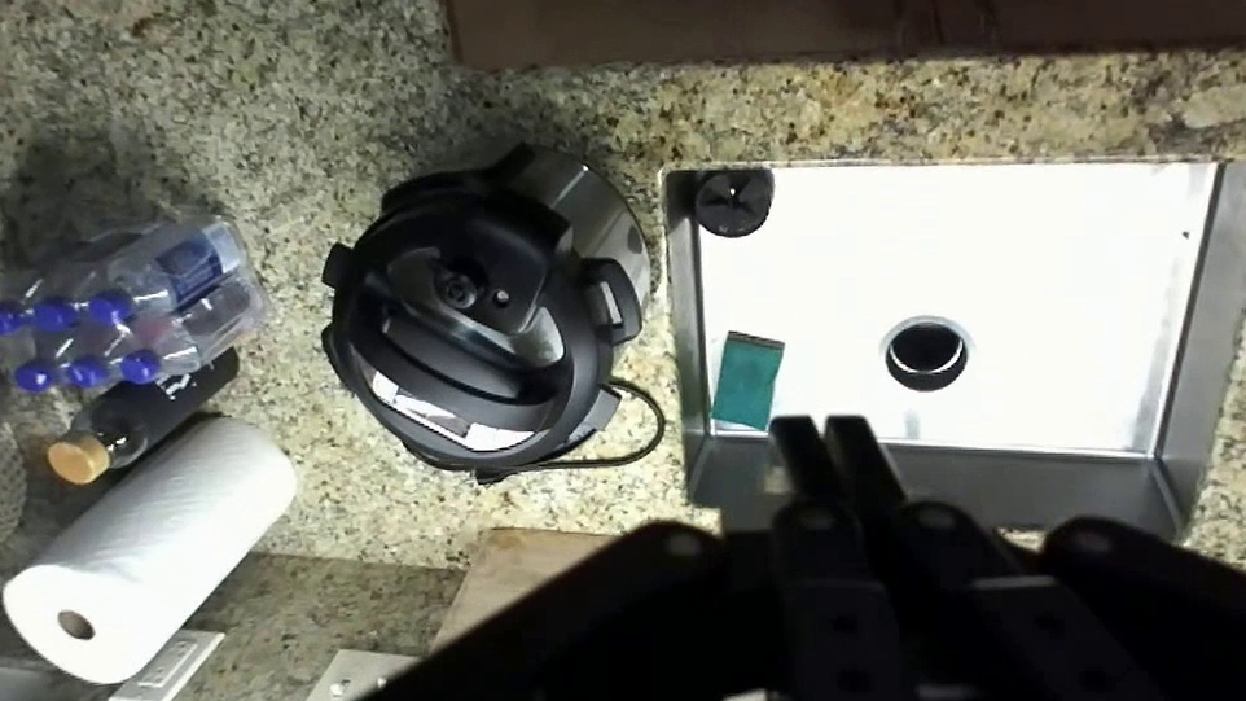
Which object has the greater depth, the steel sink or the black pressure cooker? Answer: the steel sink
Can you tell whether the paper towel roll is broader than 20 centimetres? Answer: nope
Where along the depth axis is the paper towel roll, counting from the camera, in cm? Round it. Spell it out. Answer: ninety-six centimetres
